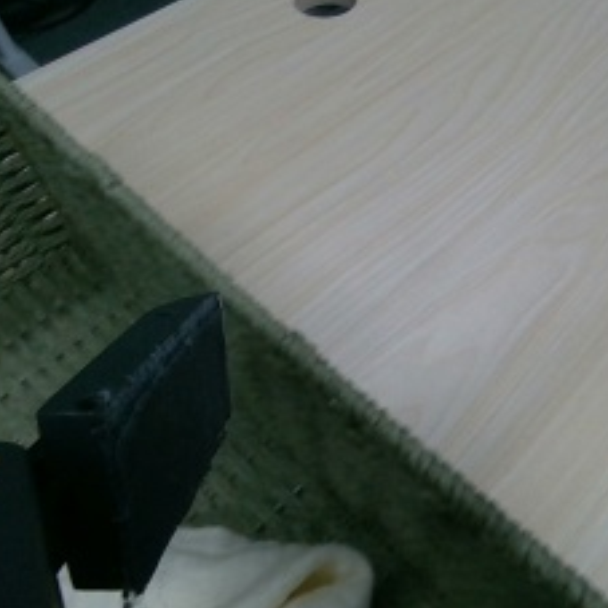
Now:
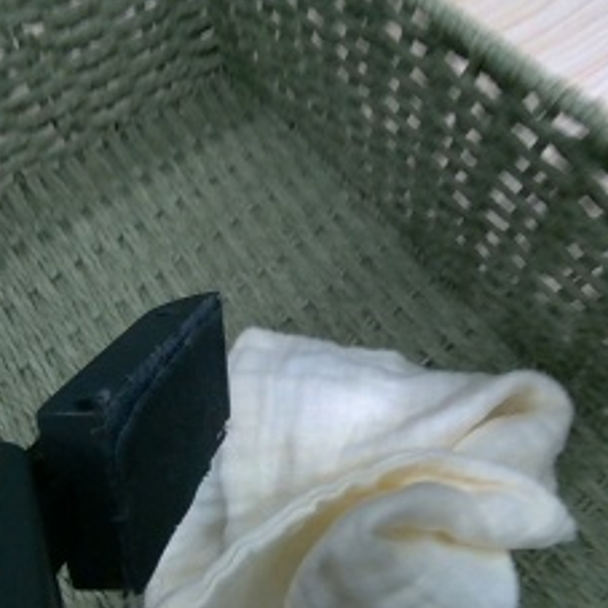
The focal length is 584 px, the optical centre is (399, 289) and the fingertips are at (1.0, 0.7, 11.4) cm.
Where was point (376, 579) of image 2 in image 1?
out of view
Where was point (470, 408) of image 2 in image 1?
[273, 590]
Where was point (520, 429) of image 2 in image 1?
[320, 607]
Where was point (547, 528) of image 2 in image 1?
out of view
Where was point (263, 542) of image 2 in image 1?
out of view
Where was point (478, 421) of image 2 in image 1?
[282, 601]
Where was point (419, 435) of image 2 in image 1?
out of view
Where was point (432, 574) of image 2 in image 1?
out of view
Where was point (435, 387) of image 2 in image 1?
[246, 569]
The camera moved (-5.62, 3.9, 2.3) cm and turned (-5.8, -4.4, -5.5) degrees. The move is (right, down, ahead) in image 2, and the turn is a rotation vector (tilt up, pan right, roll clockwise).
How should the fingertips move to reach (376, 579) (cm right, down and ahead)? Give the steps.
In image 1: out of view, so can't triangulate
Estimated depth ~ 14.7 cm
Right of the camera = (x - centre x) * depth / focal length = (376 - 399) * 14.7 / 584 = -0.6 cm
Down from the camera = (y - centre y) * depth / focal length = (579 - 289) * 14.7 / 584 = 7.3 cm
From the fingertips = (right, down, depth) - fingertips = (-0.6, 7.3, 14.7) - (1.0, 0.7, 11.4) = (-1.6, 6.6, 3.3) cm
Between the fingers? no
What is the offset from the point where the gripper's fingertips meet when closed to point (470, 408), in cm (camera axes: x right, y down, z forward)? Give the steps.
In image 1: (273, 590)
Lens distortion: small
With the camera's turn undone = (273, 590) rotated by (5.8, 4.4, 5.5) degrees = (300, 505)
Parallax in x = 300 - 470 = -170 px
Pixels from centre = 300 - 399 = -99 px
Depth = (focal length * move right - pixels from centre * move ahead) / parallax = (584 * (-5.62) - (-99) * 2.3) / (-170) = (-3282.08 - (-227.7)) / (-170) = -3054.38 / (-170) = 18.0 cm
Right of the camera = (x - centre x) * depth / focal length = (470 - 399) * 18.0 / 584 = 2.2 cm
Down from the camera = (y - centre y) * depth / focal length = (408 - 289) * 18.0 / 584 = 3.7 cm
From the fingertips = (right, down, depth) - fingertips = (2.2, 3.7, 18.0) - (1.0, 0.7, 11.4) = (1.2, 3.0, 6.6) cm
Between the fingers? no
